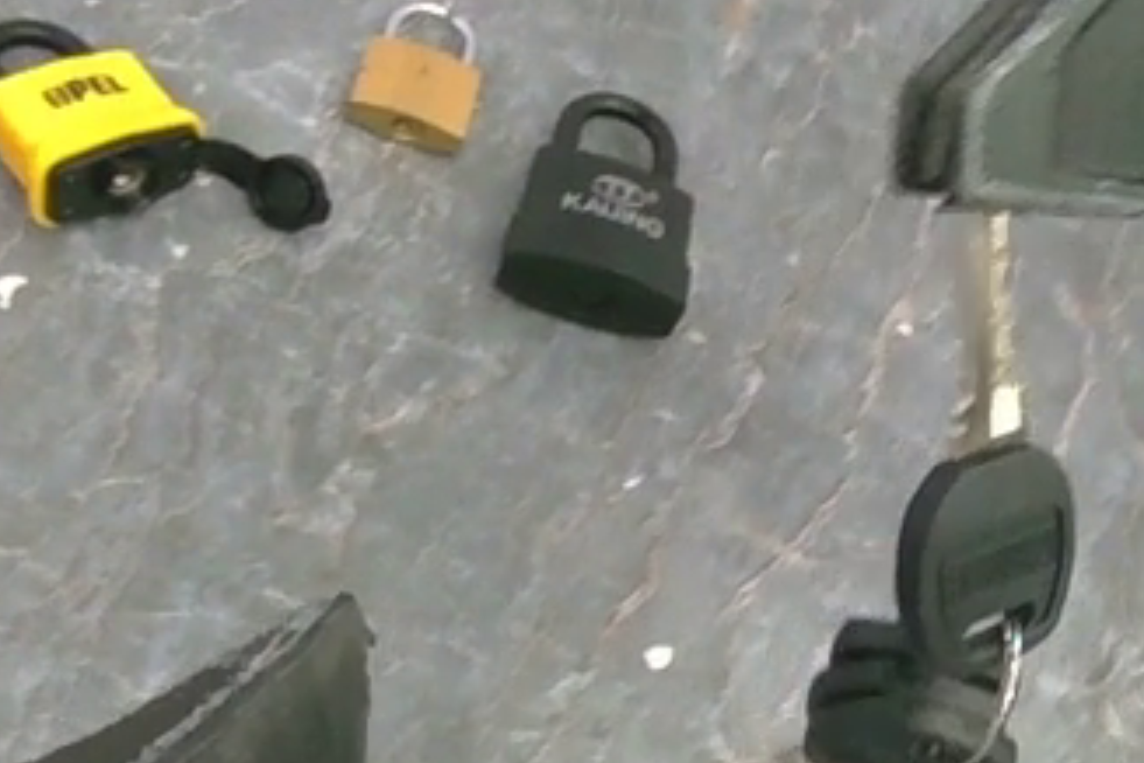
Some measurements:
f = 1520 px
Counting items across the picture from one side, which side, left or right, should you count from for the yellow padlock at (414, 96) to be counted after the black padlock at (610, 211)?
right

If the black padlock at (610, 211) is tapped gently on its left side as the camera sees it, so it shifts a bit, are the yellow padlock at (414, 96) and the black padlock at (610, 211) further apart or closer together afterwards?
further apart

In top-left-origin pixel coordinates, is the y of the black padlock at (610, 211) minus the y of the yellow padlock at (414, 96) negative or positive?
positive

